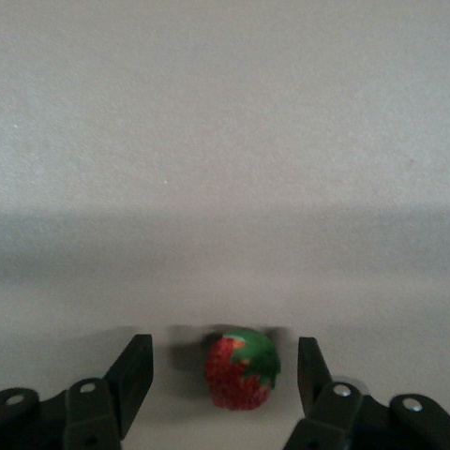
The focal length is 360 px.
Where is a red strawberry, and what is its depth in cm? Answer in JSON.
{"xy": [243, 363], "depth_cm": 14.8}
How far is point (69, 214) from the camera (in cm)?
15.6
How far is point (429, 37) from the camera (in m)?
0.157
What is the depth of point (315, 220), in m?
0.162
